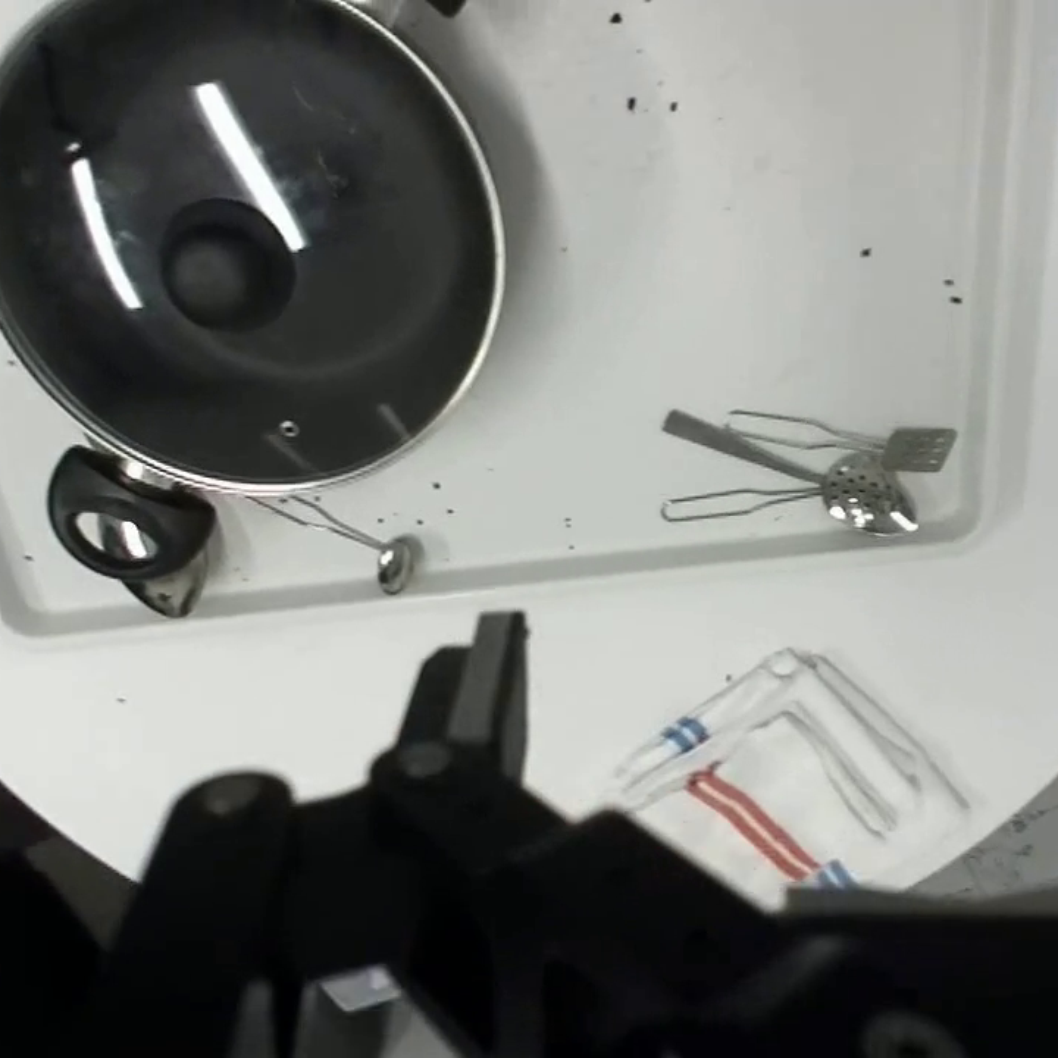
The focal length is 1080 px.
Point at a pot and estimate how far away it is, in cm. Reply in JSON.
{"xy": [224, 207], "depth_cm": 46.1}
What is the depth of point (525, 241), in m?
0.61
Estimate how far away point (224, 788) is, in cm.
10.6
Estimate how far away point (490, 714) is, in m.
0.13
